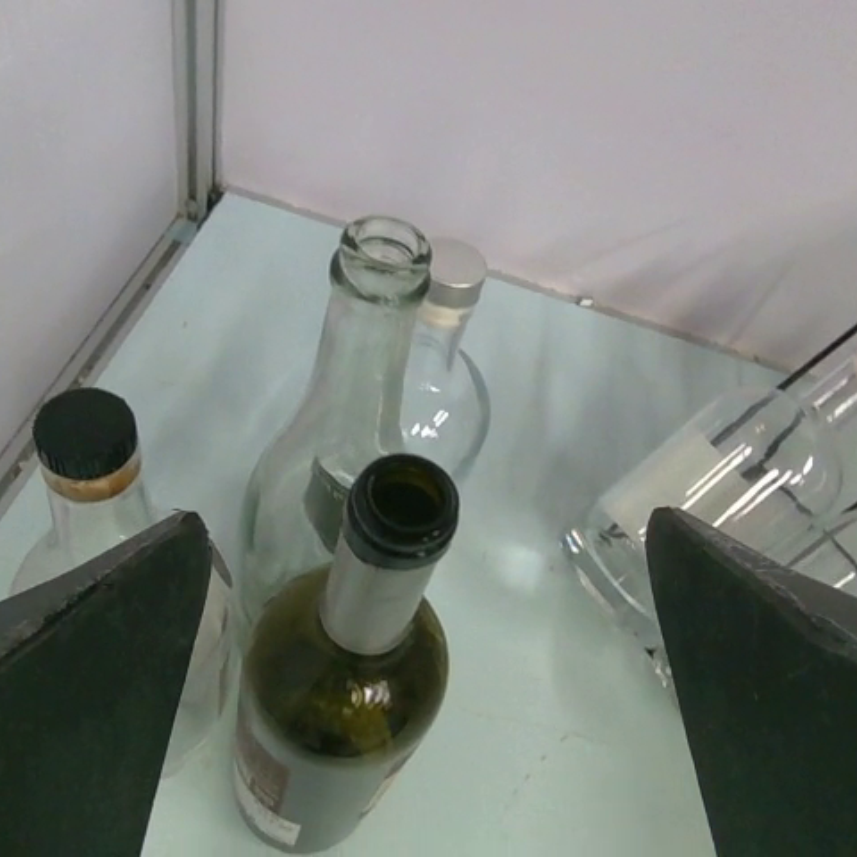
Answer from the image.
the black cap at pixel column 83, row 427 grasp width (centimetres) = 2.8
